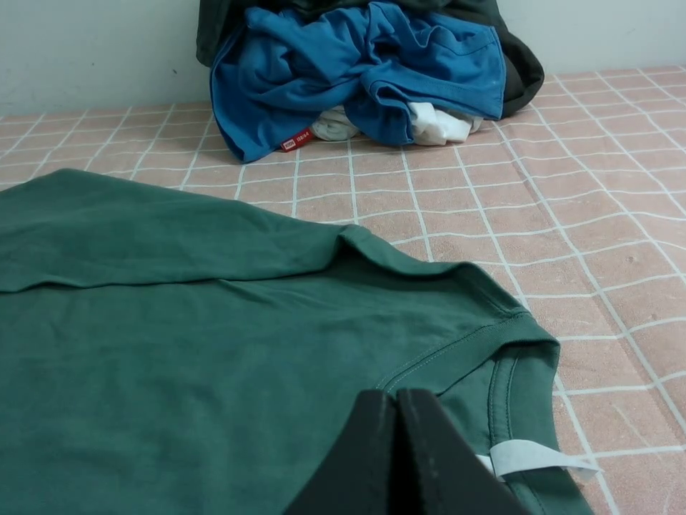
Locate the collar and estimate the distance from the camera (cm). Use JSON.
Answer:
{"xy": [475, 336], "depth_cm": 36.2}

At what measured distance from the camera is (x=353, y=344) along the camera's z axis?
1.213 ft

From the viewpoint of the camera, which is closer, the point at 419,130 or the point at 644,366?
the point at 644,366

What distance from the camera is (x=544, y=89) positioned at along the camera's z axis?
71.1cm

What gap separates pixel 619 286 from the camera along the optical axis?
0.397 m

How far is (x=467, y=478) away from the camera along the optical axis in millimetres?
82

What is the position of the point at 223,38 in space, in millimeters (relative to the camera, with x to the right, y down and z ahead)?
(-108, -199, 600)

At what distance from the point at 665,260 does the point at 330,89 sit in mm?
316

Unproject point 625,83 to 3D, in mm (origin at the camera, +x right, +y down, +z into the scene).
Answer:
(312, -192, 708)

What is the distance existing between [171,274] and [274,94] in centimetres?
21.5

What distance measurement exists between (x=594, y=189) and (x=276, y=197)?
0.255 m

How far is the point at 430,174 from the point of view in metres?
0.549

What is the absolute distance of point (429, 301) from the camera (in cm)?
39.8

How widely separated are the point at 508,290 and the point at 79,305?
0.891ft

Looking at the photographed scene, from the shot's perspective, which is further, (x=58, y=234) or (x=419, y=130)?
(x=419, y=130)

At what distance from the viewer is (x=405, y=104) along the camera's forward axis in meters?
0.576

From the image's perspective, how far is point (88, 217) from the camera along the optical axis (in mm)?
482

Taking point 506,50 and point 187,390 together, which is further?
point 506,50
